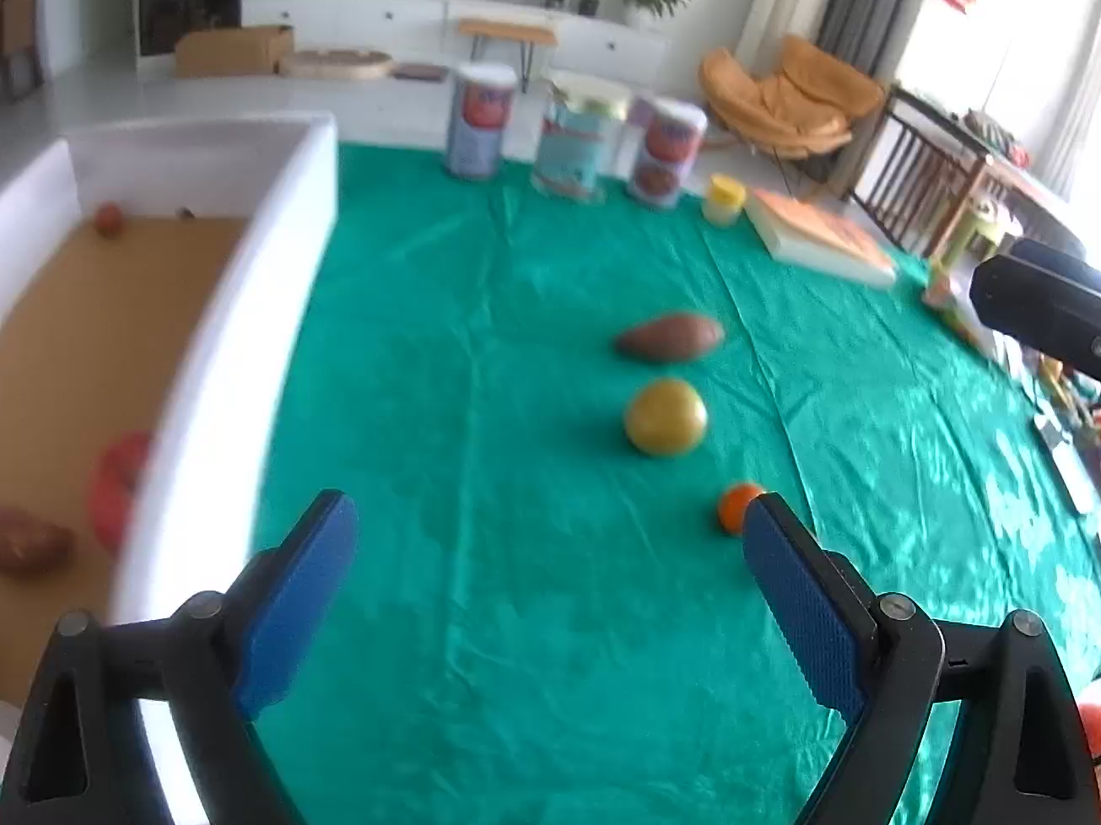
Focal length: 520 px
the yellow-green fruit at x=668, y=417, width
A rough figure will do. 0.05 m
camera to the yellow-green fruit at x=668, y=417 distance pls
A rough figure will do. 0.31 m
